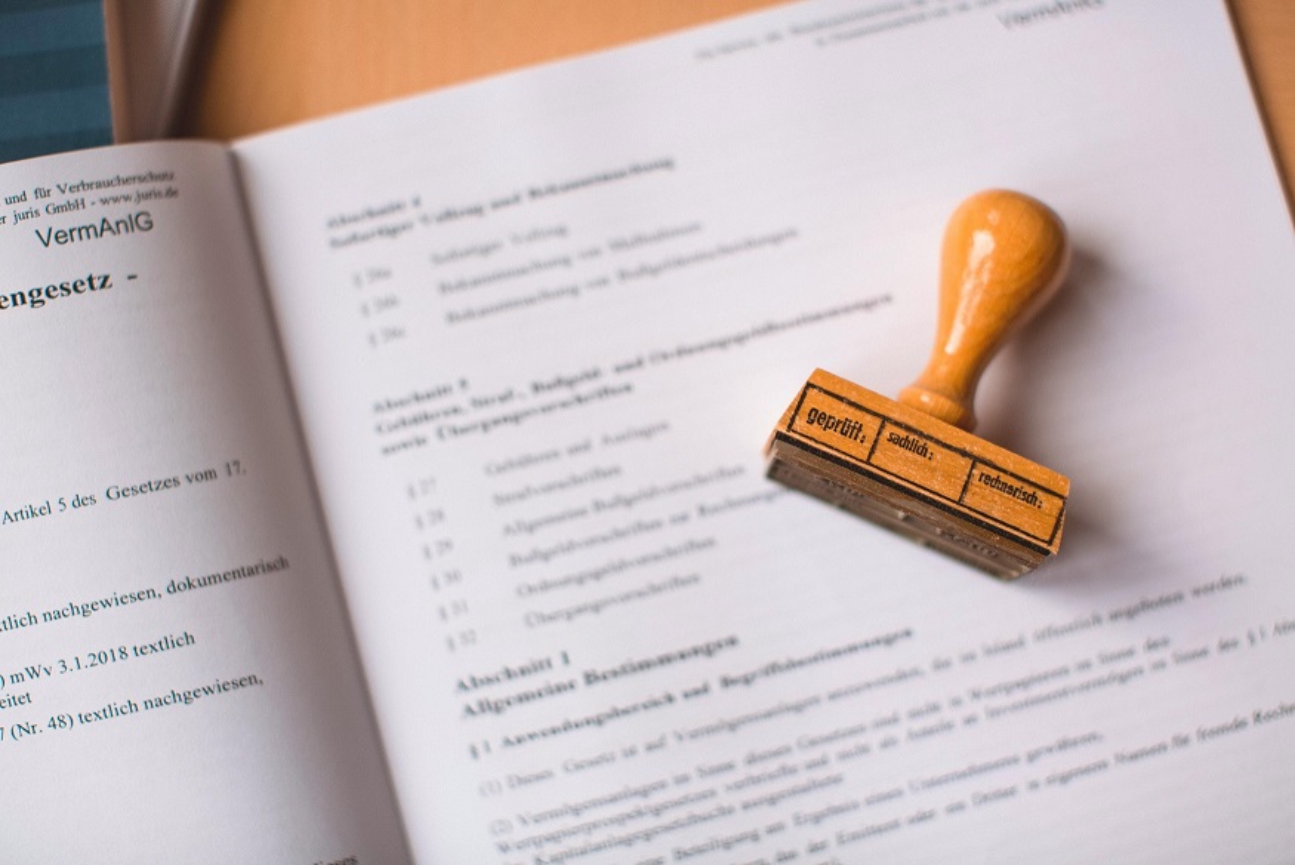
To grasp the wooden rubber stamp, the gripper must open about 67 millimetres.
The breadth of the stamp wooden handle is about 20 millimetres.
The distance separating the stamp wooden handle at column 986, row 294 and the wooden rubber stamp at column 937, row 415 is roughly 26 millimetres.
